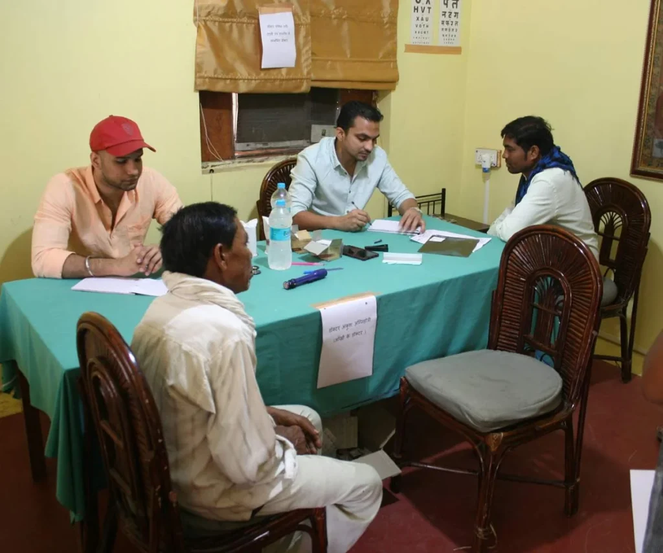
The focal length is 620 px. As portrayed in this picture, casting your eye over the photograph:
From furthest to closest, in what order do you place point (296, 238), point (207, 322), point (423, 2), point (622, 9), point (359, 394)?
point (423, 2), point (622, 9), point (296, 238), point (359, 394), point (207, 322)

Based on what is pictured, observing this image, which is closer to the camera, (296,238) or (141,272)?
(141,272)

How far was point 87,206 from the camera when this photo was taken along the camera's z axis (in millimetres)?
2203

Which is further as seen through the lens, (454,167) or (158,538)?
(454,167)

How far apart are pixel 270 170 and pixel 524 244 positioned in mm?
1410

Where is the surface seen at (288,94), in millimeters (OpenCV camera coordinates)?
(-232, -979, 3340)

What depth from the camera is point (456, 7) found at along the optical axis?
11.7ft

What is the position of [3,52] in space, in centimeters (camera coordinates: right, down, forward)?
(-126, -86, 239)

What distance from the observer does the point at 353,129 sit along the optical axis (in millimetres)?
2748

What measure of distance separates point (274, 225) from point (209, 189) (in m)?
1.04

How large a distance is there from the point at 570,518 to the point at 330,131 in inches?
93.6

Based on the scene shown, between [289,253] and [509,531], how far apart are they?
45.1 inches

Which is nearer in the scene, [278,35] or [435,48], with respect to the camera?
[278,35]

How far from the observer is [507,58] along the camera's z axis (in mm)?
3475

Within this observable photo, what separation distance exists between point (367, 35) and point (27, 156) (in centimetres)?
181

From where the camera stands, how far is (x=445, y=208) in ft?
13.1

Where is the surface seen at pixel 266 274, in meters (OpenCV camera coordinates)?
(-0.22, -0.01, 2.10)

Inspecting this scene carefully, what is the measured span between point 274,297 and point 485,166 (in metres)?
2.24

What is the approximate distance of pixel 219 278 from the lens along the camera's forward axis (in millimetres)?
1353

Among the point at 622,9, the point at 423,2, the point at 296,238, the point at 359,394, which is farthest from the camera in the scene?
the point at 423,2

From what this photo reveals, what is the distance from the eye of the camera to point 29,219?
262 centimetres

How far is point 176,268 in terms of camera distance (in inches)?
52.3

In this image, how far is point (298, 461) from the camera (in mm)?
1419
